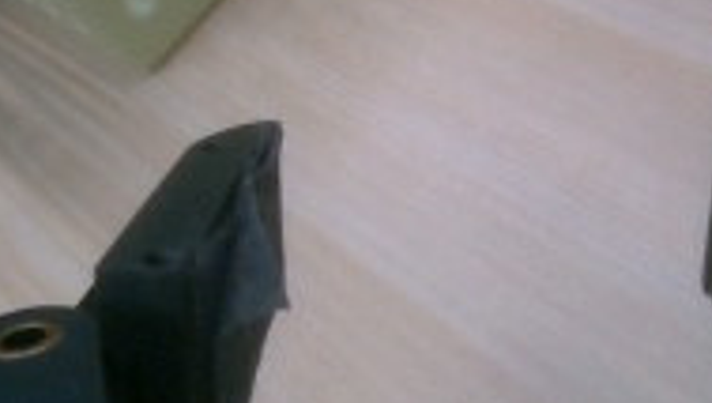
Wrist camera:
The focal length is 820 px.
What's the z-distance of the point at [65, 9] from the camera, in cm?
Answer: 22.1 cm.
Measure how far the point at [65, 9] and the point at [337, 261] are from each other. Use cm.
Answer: 10.2 cm.
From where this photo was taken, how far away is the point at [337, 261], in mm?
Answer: 191 mm.
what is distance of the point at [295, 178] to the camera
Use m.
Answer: 0.206 m.
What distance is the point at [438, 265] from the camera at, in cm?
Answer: 18.1 cm.
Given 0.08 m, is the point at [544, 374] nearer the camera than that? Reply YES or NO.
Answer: NO.
